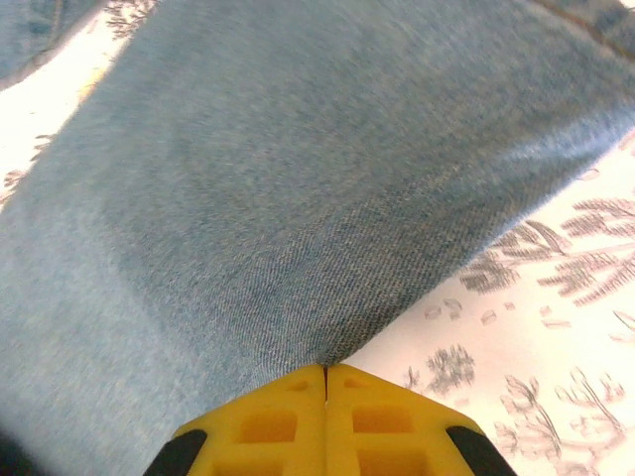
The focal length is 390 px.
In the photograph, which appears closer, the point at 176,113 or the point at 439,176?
the point at 439,176

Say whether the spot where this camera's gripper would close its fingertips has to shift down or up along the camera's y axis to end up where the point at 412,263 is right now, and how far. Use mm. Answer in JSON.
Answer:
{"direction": "up", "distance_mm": 27}

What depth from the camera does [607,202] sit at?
135 mm

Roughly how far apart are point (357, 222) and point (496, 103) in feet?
0.207

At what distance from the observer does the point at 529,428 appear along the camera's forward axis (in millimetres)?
153

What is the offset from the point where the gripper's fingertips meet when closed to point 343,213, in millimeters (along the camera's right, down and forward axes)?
(8, -45, 52)

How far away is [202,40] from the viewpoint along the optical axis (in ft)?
0.548

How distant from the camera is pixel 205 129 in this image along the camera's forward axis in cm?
16.8

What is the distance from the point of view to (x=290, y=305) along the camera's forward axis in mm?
149

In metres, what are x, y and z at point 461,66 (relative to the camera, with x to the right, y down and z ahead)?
(0.050, -0.060, 0.135)

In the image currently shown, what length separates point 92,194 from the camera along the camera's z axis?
0.191 metres

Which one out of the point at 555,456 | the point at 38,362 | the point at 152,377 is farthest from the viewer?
the point at 38,362

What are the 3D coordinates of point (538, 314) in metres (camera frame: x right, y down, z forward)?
(0.083, 0.030, 0.147)

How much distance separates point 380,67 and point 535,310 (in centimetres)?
10.9

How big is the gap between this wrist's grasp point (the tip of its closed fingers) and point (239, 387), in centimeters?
8.6

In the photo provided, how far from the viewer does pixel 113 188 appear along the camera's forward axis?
186mm

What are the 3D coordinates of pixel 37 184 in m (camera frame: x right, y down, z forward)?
(-0.154, -0.029, 0.207)

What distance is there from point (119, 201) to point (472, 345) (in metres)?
0.172

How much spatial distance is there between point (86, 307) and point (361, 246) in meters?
0.152

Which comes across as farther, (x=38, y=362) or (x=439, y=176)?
(x=38, y=362)

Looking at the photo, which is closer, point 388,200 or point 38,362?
point 388,200

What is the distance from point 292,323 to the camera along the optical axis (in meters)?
0.148

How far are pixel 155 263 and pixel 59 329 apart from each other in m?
0.082

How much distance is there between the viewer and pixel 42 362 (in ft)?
0.703

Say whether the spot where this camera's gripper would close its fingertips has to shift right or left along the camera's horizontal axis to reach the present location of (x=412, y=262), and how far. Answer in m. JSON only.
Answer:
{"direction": "right", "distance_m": 0.031}

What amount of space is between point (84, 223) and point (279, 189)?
0.108 metres

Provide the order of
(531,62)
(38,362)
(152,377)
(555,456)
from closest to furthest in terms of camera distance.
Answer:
(531,62) < (555,456) < (152,377) < (38,362)
